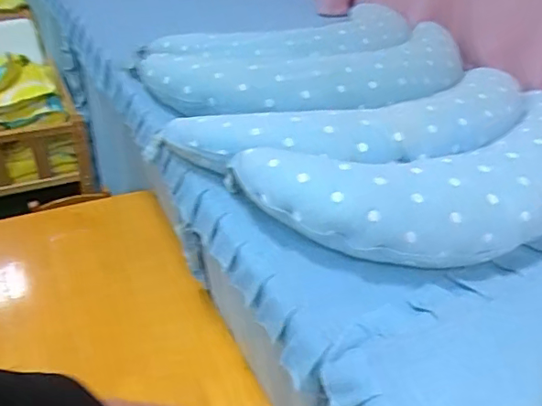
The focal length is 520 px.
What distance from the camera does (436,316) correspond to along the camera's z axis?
0.857 m

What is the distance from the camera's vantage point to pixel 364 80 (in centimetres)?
127.0

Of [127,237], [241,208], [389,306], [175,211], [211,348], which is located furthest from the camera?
[127,237]

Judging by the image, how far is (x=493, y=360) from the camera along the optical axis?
2.648ft

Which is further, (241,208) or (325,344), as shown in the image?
(241,208)

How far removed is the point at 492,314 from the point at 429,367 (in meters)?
0.182

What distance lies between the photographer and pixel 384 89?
1305mm

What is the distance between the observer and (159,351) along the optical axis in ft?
4.436

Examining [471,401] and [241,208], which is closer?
[471,401]

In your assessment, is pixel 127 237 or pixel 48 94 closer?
pixel 127 237

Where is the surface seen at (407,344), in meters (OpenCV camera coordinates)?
(0.211, 0.218, 0.805)

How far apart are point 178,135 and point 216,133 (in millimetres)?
84

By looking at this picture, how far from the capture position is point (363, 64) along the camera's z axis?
1297 mm

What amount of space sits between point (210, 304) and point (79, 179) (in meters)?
1.045

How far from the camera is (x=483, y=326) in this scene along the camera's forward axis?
2.810 feet

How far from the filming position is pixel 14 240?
1.409 meters

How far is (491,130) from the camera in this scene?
114.8 centimetres

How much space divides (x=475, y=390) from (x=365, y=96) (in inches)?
29.72

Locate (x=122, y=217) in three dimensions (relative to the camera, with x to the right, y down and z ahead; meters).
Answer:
(-0.441, 0.042, 1.564)

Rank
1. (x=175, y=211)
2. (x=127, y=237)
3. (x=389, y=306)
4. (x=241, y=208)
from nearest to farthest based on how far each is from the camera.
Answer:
(x=389, y=306) < (x=241, y=208) < (x=175, y=211) < (x=127, y=237)

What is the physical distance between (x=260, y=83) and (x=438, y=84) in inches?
20.28

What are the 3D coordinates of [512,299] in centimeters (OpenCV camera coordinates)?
(41.9, 16.8, 90.1)

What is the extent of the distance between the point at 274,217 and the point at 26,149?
1343 millimetres
